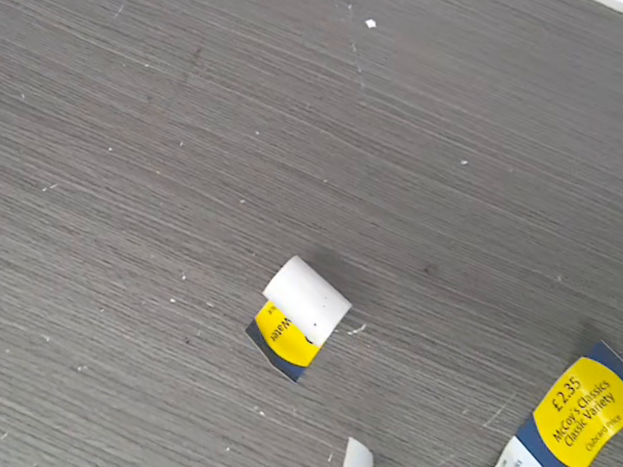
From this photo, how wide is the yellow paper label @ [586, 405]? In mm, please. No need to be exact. 55 mm
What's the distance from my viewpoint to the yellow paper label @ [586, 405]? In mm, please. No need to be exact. 331 mm
